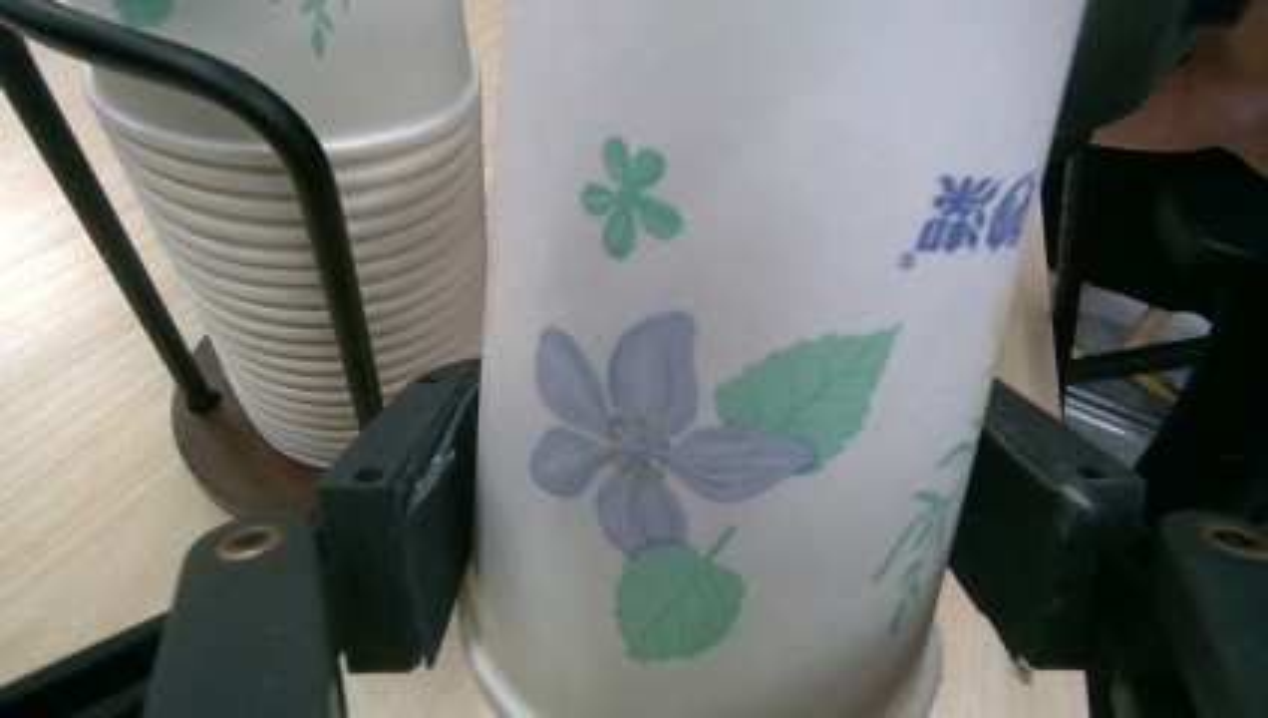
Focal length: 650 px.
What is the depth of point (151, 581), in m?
0.163
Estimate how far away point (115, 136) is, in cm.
11.4
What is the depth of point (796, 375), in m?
0.053
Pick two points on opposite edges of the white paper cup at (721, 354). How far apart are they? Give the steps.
Actual size ≈ 4.8 cm
Edge pixels: (487, 341), (991, 370)
Size in the image = √((991 − 487)² + (370 − 341)²) = 505 px
